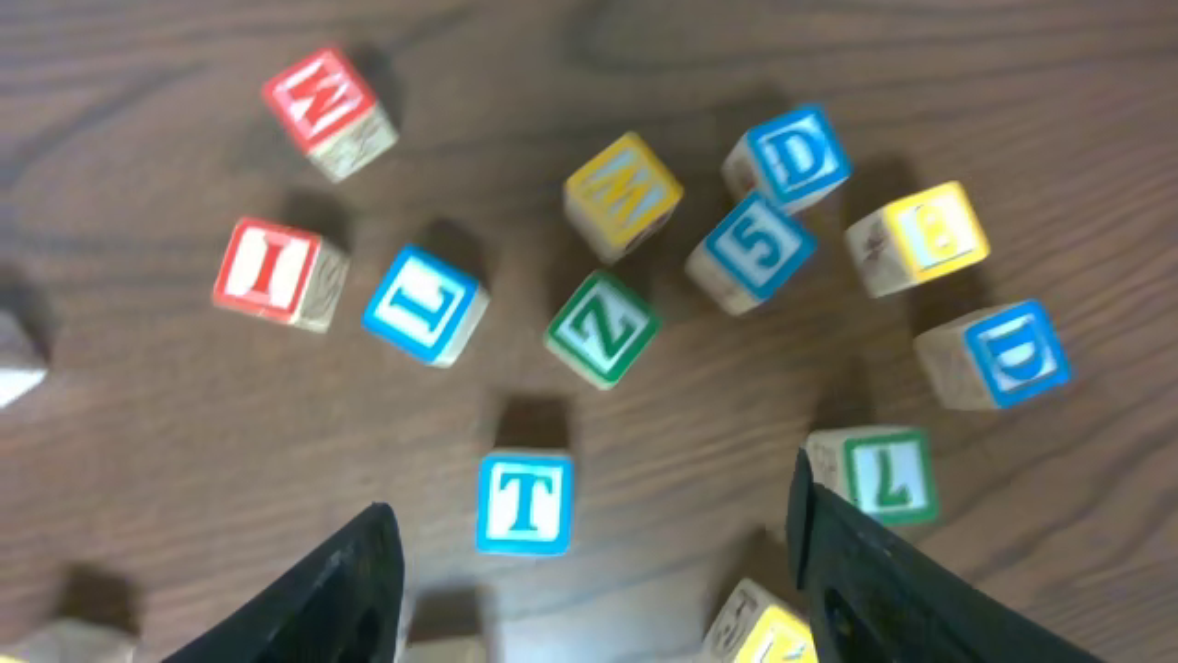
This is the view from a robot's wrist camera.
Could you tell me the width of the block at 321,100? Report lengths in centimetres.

Around 3.1 centimetres.

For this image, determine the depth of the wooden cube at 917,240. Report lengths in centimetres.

Around 21.1 centimetres.

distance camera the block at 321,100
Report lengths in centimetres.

Around 20.8 centimetres.

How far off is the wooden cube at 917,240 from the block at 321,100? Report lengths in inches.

Around 8.5 inches.

